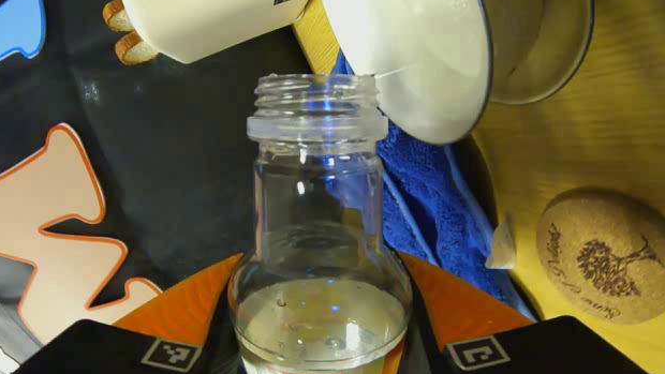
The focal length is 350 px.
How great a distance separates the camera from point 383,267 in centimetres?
10.4

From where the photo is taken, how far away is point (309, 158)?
0.09 meters

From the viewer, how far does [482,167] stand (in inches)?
8.53

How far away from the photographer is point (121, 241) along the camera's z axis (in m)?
0.40

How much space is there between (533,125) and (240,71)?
36.7 cm

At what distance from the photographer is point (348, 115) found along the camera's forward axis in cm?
8.7

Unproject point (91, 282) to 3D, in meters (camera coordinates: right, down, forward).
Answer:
(-0.338, 0.180, 0.393)

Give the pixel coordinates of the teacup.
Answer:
(409, 10)

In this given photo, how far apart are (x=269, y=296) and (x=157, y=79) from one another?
39.7 cm

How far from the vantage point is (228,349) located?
0.299 ft

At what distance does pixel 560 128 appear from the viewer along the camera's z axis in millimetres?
135

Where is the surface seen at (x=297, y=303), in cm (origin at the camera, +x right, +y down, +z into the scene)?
(-1.0, 3.9, 9.4)

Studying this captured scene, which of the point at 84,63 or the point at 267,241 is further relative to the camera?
the point at 84,63

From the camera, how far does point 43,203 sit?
14.08 inches

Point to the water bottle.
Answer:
(321,240)

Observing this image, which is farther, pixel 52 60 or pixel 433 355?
pixel 52 60

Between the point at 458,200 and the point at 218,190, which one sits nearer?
the point at 458,200

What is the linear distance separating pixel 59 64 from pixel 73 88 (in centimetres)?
4.9
